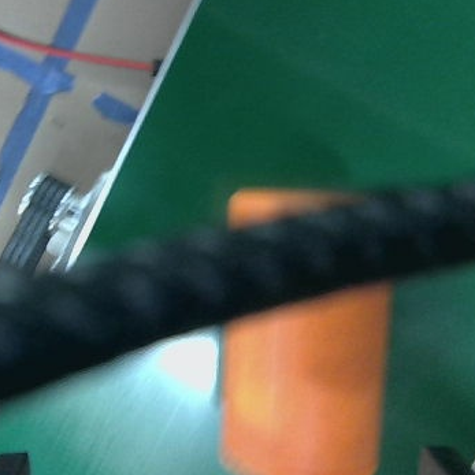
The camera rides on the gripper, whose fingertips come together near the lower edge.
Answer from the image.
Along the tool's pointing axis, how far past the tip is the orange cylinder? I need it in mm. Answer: 21
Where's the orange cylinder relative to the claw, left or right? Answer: right
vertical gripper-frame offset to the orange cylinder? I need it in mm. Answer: up: 20
